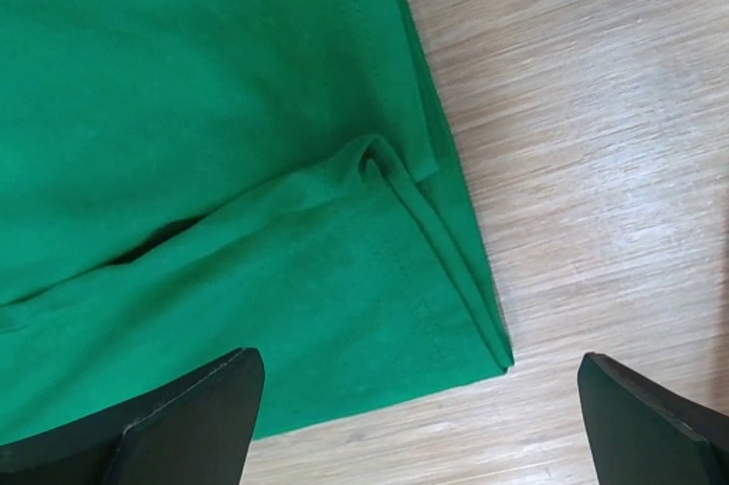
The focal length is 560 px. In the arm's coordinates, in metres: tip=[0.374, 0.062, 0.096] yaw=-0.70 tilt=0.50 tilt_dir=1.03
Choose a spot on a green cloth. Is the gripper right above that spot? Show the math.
Green cloth: at (214, 160)
Going straight down, the gripper lands at: (436, 272)
Error right in the image ≈ -0.084 m
Error up in the image ≈ 0.042 m
Image right, in the arm's axes = (cos(yaw), sin(yaw)) = (cos(-0.70), sin(-0.70)) = (0.765, -0.644)
Image up, in the arm's axes = (-sin(yaw), cos(yaw)) = (0.644, 0.765)
Move = error right × image right + error up × image up = -0.084 × (0.765, -0.644) + 0.042 × (0.644, 0.765) = (-0.037, 0.086) m
Target = tip + move = (0.374, 0.062) + (-0.037, 0.086) = (0.337, 0.148) m
Length of the move = √((-0.037)² + 0.086²) = 0.094 m
Lined up (within 0.02 m)? 0.094 ≥ 0.02, so no
